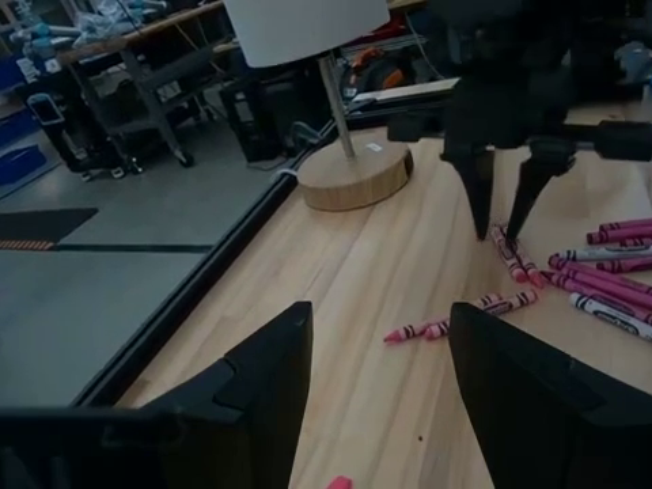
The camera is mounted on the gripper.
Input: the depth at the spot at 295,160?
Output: 619 mm or so.
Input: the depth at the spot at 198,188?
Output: 3163 mm or so.
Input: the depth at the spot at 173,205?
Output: 3013 mm or so.
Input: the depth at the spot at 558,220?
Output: 373 mm or so.
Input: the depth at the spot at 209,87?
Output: 3753 mm or so.
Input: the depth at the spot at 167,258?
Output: 2402 mm or so.
